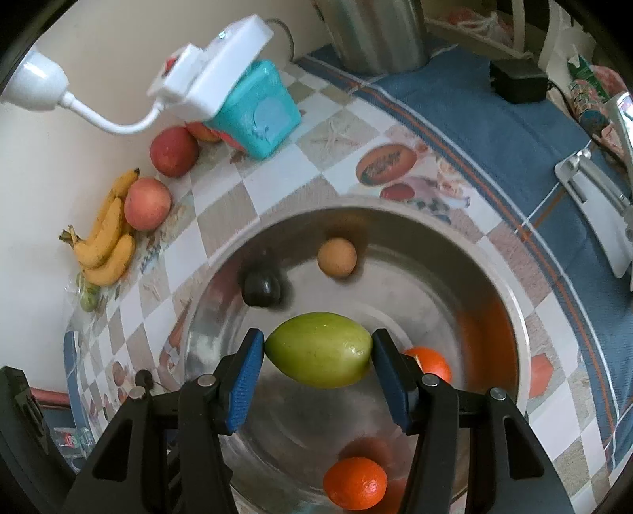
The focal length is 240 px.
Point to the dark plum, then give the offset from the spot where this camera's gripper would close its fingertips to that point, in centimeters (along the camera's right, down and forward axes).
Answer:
(262, 290), offset (-3.8, -2.4, 3.6)

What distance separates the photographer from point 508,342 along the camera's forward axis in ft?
0.303

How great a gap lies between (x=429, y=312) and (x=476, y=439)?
0.091 m

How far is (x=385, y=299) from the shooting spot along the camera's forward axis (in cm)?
15.1

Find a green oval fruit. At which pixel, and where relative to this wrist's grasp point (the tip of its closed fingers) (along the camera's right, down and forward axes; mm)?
(319, 349), offset (0, -2, -25)

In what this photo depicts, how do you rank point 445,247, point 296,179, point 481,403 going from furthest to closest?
point 296,179, point 445,247, point 481,403

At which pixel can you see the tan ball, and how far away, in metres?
(336, 258), 0.150 metres

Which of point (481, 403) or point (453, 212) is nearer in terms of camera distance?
point (481, 403)

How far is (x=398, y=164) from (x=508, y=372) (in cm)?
16.4

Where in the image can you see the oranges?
[355,483]

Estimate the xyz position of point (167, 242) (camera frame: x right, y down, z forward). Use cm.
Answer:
(-18.1, -3.6, 25.7)

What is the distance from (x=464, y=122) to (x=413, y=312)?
0.581 ft

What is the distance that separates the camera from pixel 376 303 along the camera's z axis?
0.153 metres

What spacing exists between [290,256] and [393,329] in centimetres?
8.9

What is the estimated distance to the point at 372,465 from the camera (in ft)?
0.355

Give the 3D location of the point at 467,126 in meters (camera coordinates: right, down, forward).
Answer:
(0.135, -0.130, 0.156)

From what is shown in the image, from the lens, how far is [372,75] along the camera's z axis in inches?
8.43

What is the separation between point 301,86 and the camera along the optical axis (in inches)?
9.85

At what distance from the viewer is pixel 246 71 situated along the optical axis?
0.150 meters

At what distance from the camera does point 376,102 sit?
0.646 feet

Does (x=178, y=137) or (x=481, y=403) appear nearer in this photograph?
(x=481, y=403)
